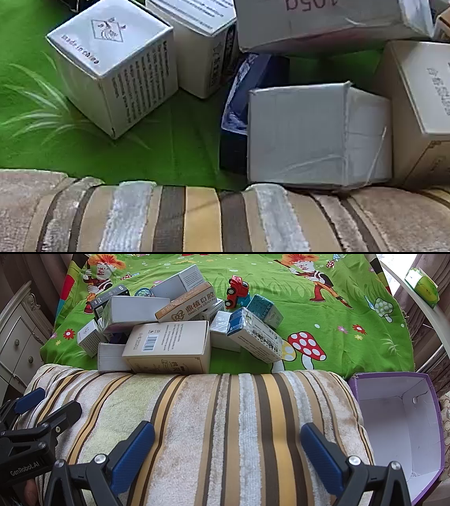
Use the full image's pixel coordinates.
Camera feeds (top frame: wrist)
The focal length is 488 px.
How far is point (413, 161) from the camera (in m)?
0.176
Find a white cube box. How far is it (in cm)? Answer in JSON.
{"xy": [116, 65], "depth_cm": 18.1}
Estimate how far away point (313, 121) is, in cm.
16.5
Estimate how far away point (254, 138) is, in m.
0.177
